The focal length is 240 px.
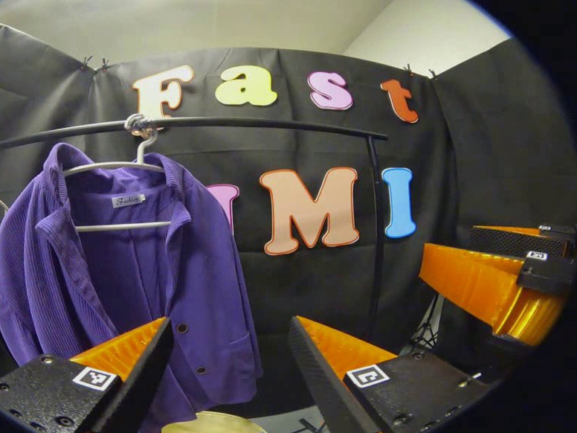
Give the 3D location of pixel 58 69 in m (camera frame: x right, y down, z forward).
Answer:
(-0.838, -0.683, 0.410)

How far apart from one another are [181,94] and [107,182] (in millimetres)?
679

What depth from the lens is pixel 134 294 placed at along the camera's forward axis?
28.1cm

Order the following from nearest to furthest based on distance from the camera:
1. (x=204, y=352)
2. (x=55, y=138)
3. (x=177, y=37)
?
(x=55, y=138) → (x=204, y=352) → (x=177, y=37)

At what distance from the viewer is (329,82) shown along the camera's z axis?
795 millimetres

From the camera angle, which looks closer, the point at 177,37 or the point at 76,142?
the point at 76,142

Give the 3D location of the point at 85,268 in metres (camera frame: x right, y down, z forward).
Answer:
(-0.197, 0.063, 0.167)

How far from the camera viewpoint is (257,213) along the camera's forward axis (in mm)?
715

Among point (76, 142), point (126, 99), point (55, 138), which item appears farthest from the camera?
point (126, 99)

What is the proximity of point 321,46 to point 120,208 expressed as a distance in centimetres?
223.0

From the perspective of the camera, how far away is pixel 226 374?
388 millimetres

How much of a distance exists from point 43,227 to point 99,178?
0.478ft

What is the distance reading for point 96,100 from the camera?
0.676 m

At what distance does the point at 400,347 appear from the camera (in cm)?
73.5

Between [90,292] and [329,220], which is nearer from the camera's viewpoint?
[90,292]

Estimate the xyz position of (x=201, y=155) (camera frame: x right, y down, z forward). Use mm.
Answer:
(-271, -224, 704)

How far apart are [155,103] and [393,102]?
97.7 centimetres

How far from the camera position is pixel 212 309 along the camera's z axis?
1.196 ft

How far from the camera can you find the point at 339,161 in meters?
0.760

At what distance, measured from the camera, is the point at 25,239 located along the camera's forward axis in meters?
0.121

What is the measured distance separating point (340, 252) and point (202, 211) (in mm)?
537

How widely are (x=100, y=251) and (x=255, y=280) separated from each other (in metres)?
0.529

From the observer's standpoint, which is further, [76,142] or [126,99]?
[126,99]
